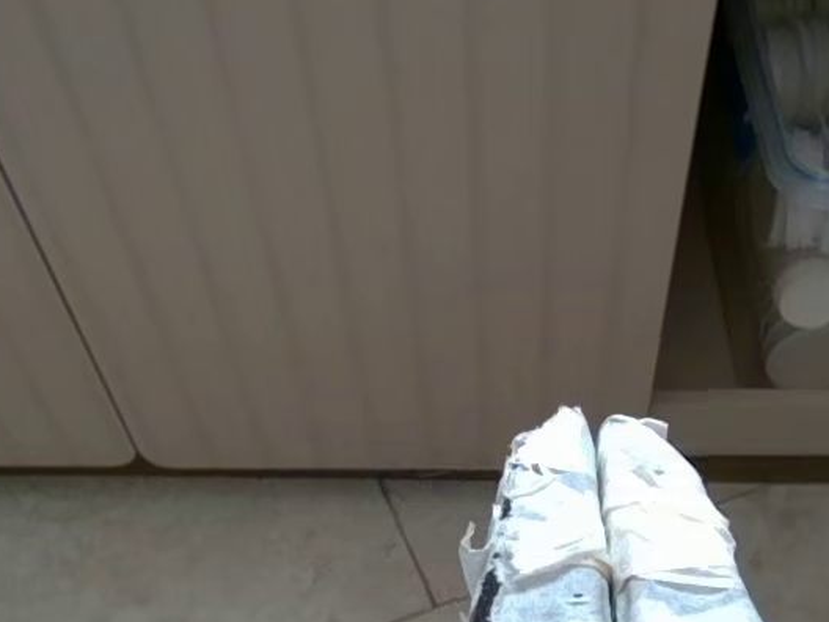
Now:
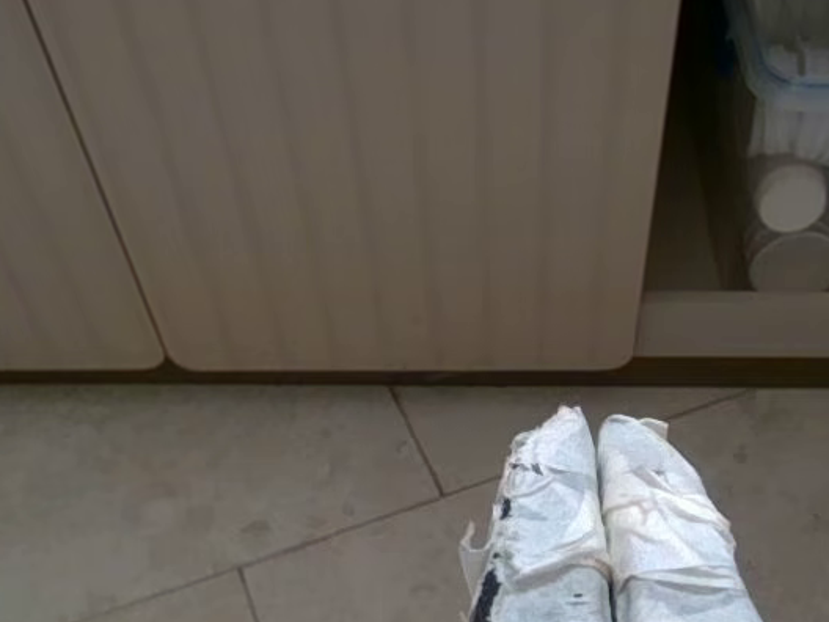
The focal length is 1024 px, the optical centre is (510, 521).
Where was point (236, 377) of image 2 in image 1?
[214, 469]
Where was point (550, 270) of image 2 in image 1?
[552, 373]
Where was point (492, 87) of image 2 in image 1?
[489, 191]
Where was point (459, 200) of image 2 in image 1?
[453, 303]
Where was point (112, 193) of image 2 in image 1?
[73, 295]
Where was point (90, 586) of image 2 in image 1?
out of view
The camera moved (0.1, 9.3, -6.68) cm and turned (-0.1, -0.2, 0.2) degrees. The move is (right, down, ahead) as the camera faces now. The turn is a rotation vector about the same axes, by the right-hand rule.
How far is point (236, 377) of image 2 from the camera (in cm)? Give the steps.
In image 1: (214, 469)
Lens distortion: small
Without the rotation = (214, 469) rotated by (0.1, 0.2, -0.2) degrees = (218, 468)
Parallax in y = 468 - 377 = 91 px
Pixels from centre = 468 - 521 = -53 px
Depth = (focal length * move down - pixels from centre * move ahead) / parallax = (1024 * 9.3 - (-53) * (-6.68)) / 91 = (9523.2 - 354.04) / 91 = 9169.16 / 91 = 100.8 cm
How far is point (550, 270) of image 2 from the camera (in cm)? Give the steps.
In image 1: (552, 373)
Lens distortion: small
Without the rotation = (552, 373) rotated by (0.1, 0.2, -0.2) degrees = (555, 371)
Parallax in y = 371 - 270 = 101 px
Pixels from centre = 371 - 521 = -150 px
Depth = (focal length * move down - pixels from centre * move ahead) / parallax = (1024 * 9.3 - (-150) * (-6.68)) / 101 = (9523.2 - 1002) / 101 = 8521.2 / 101 = 84.4 cm
